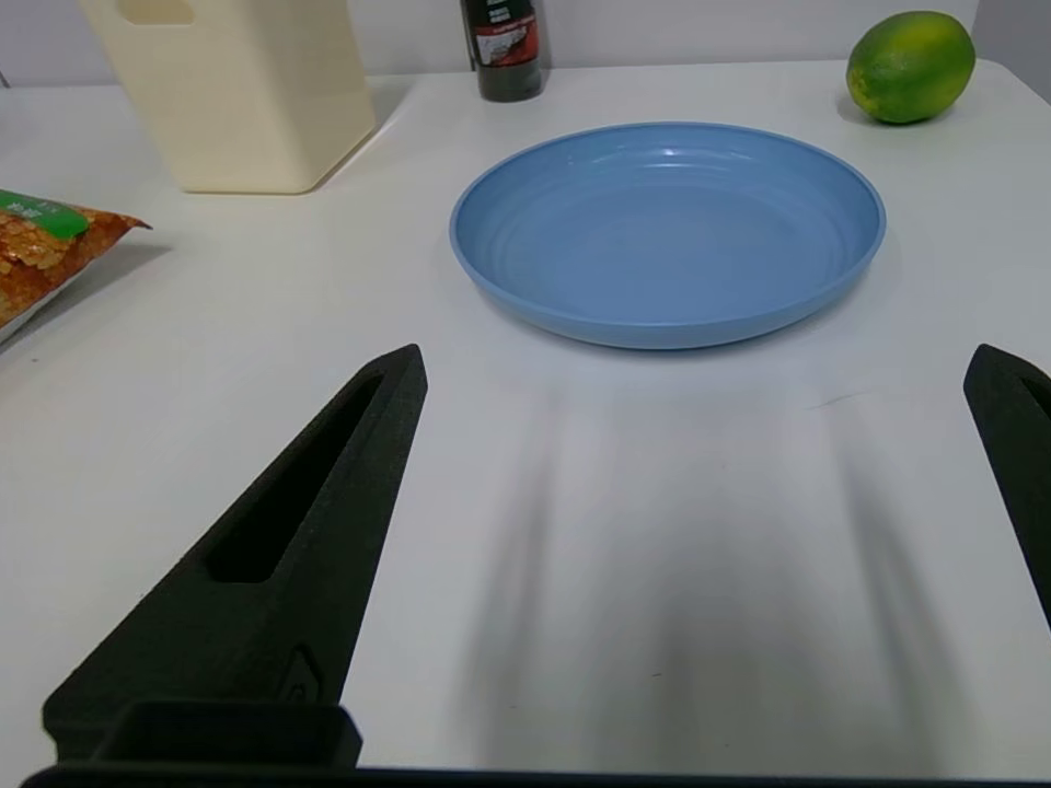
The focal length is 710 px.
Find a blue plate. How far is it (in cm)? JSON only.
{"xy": [669, 229], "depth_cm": 36.6}
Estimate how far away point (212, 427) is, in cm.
27.5
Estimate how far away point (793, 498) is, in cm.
23.2
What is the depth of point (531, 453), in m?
0.253
